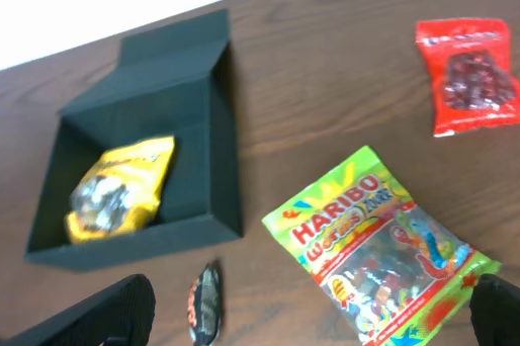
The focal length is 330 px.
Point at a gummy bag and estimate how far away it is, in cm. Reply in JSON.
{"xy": [388, 263], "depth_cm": 30.0}
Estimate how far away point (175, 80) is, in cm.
38.9
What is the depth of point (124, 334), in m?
0.082
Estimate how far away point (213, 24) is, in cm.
56.4
